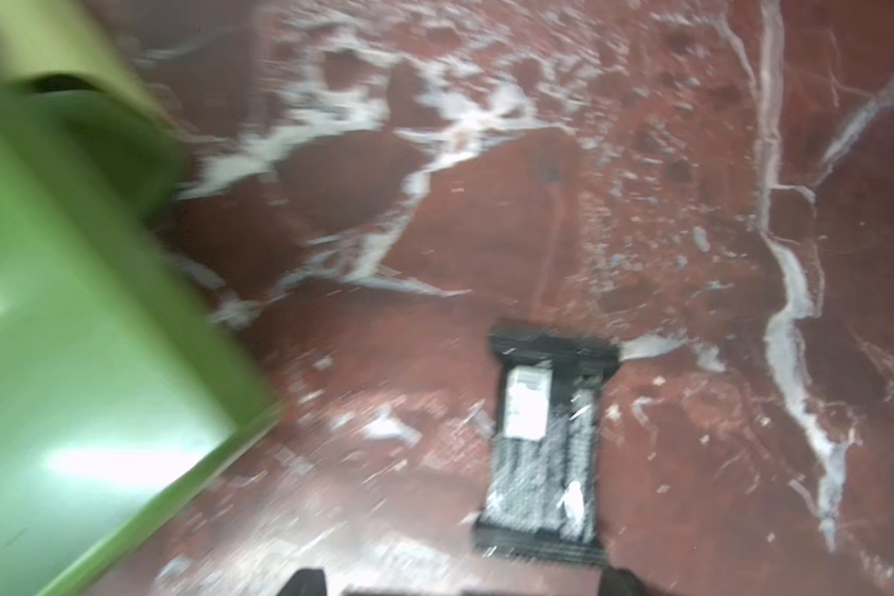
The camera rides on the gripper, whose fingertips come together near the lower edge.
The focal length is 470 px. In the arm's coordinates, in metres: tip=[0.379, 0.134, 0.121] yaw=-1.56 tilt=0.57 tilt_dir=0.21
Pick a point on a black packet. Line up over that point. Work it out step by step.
Black packet: pixel (538, 518)
Going straight down, the gripper lands at: (491, 482)
Offset right in the image ≈ 0.019 m
Offset up in the image ≈ -0.012 m
Image right, in the arm's axes = (cos(yaw), sin(yaw)) = (cos(-1.56), sin(-1.56)) = (0.011, -1.000)
Image up, in the arm's axes = (-sin(yaw), cos(yaw)) = (1.000, 0.011)
Move = offset right × image right + offset up × image up = 0.019 × (0.011, -1.000) + (-0.012) × (1.000, 0.011) = (-0.012, -0.019) m
Goal = tip + move = (0.379, 0.134) + (-0.012, -0.019) = (0.367, 0.115) m
Distance to move = √((-0.012)² + (-0.019)²) = 0.022 m
Lined up before the move (within 0.02 m)? 0.022 ≥ 0.02, so no
